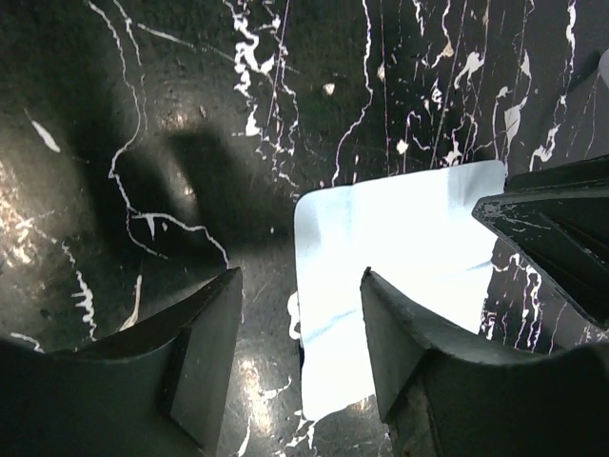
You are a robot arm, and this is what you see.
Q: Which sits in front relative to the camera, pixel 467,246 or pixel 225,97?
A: pixel 225,97
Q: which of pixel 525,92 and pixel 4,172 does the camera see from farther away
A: pixel 525,92
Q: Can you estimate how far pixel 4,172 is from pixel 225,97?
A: 73mm
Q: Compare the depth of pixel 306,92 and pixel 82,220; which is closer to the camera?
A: pixel 82,220
